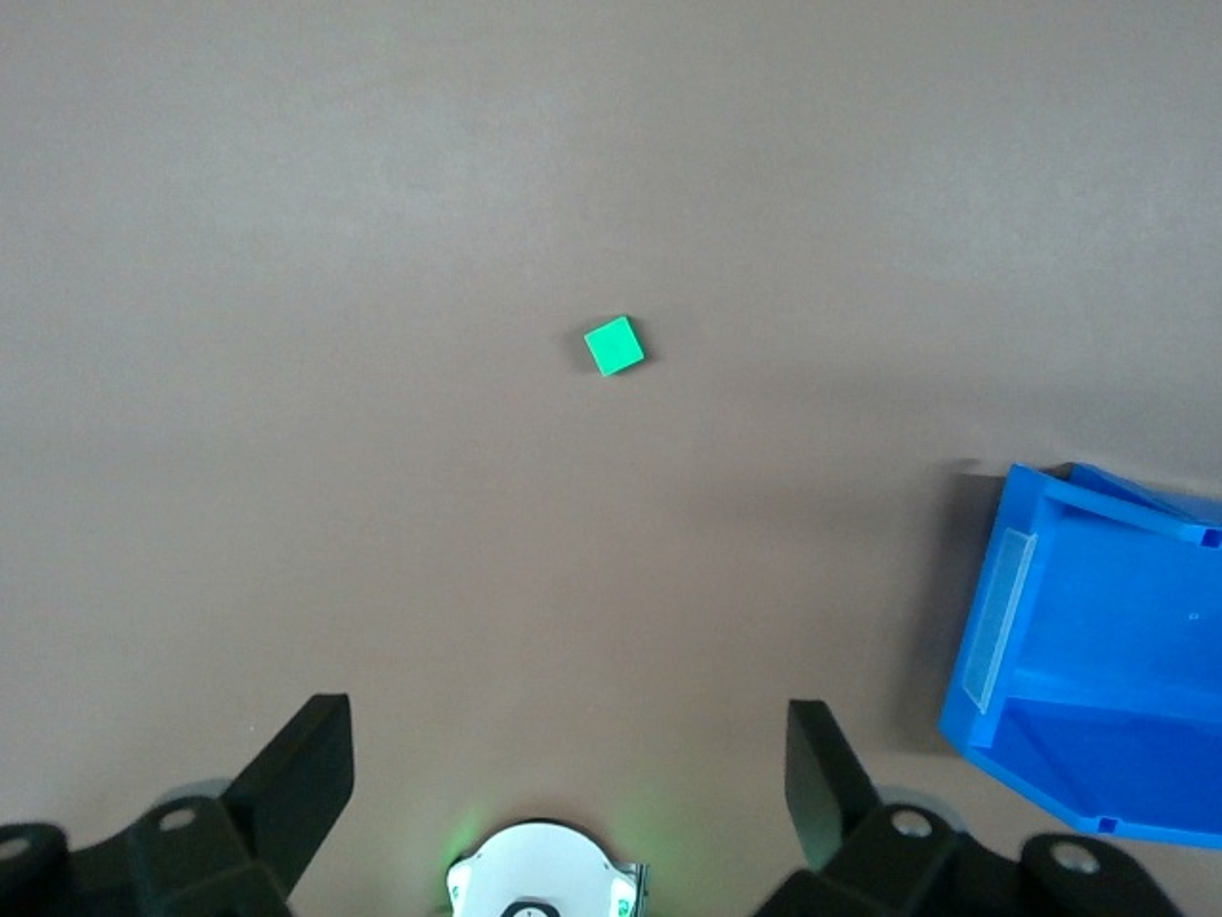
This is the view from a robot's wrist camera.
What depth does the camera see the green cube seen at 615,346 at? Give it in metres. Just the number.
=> 0.560
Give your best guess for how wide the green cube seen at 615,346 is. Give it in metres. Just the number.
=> 0.038
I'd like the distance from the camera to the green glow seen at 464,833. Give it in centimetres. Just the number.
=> 71.4
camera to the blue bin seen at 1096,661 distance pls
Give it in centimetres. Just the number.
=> 62.9
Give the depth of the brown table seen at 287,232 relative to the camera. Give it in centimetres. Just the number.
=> 58.0
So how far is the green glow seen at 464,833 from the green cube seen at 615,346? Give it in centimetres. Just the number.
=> 49.4
